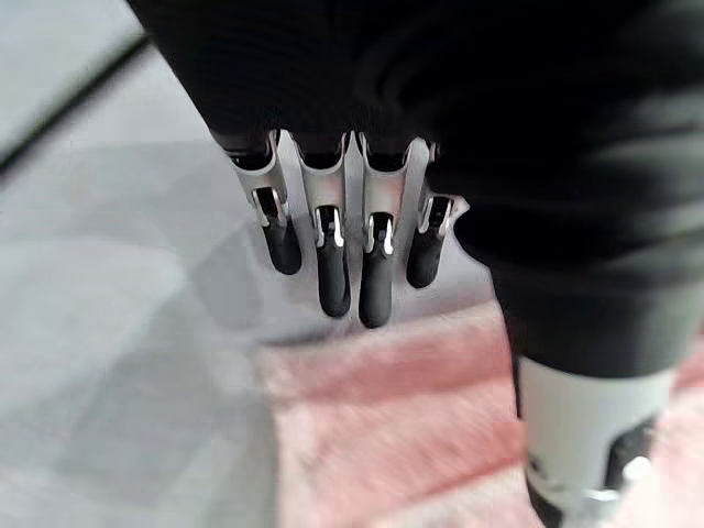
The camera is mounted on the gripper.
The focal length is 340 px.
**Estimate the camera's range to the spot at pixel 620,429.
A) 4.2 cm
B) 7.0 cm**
B) 7.0 cm

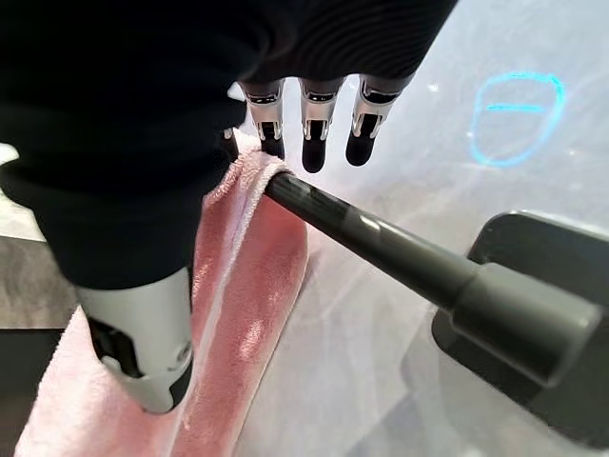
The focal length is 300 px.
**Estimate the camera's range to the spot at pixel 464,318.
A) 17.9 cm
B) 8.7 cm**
B) 8.7 cm

